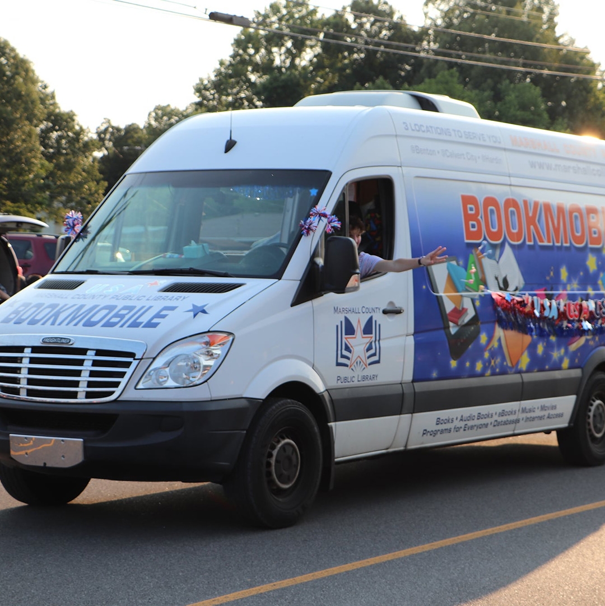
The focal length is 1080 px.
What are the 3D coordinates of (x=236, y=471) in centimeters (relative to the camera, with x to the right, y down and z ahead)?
(-39, 100, 643)

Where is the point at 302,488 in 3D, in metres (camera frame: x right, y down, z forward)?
(0.00, 1.17, 6.86)

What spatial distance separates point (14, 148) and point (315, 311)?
122ft

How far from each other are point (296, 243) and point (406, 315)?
121 centimetres

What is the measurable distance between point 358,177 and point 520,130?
2.42 metres

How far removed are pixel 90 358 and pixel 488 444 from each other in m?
6.16

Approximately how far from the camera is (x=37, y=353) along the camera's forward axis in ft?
20.9

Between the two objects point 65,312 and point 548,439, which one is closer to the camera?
point 65,312

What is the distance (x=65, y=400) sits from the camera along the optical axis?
20.4 ft

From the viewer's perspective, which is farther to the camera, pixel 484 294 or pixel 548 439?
pixel 548 439

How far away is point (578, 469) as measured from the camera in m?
9.77

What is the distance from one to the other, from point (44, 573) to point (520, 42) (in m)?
53.3

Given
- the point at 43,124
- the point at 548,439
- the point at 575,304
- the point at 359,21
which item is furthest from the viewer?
the point at 359,21

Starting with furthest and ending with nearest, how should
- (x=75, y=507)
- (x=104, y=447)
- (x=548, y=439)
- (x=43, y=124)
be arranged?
(x=43, y=124) → (x=548, y=439) → (x=75, y=507) → (x=104, y=447)

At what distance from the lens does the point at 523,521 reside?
23.9 ft

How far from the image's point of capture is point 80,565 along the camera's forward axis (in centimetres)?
573

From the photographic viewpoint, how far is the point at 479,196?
338 inches

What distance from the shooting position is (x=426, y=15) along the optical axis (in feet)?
224

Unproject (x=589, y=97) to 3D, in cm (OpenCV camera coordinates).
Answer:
(1622, -1160, 6122)

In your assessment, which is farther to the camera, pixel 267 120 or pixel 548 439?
pixel 548 439

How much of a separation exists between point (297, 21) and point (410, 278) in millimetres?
59382

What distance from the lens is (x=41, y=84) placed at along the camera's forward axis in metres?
48.0

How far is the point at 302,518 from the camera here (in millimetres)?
7047
